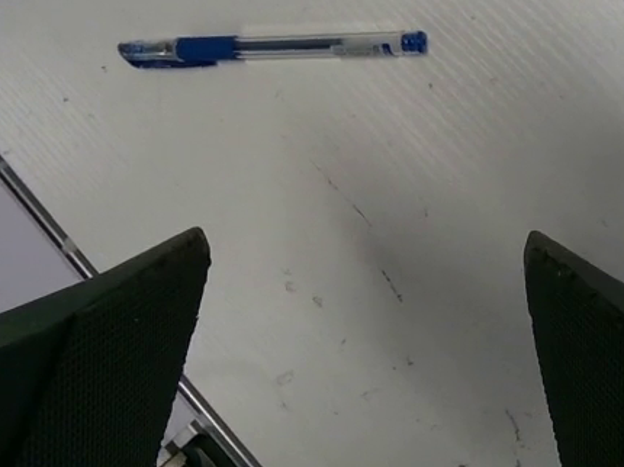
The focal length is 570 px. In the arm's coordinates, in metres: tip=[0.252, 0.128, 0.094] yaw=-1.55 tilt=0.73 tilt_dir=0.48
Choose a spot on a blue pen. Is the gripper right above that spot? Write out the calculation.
Blue pen: pixel (192, 51)
Spot straight below the gripper: (452, 172)
Error right in the picture ≈ -0.118 m
Error up in the picture ≈ 0.045 m
Picture right, in the arm's axes = (cos(yaw), sin(yaw)) = (cos(-1.55), sin(-1.55)) = (0.021, -1.000)
Picture up, in the arm's axes = (-sin(yaw), cos(yaw)) = (1.000, 0.021)
Move = error right × picture right + error up × picture up = -0.118 × (0.021, -1.000) + 0.045 × (1.000, 0.021) = (0.043, 0.119) m
Goal = tip + move = (0.252, 0.128) + (0.043, 0.119) = (0.295, 0.247) m
Length of the move = √(0.043² + 0.119²) = 0.127 m
Lined up (within 0.02 m)? 0.127 ≥ 0.02, so no
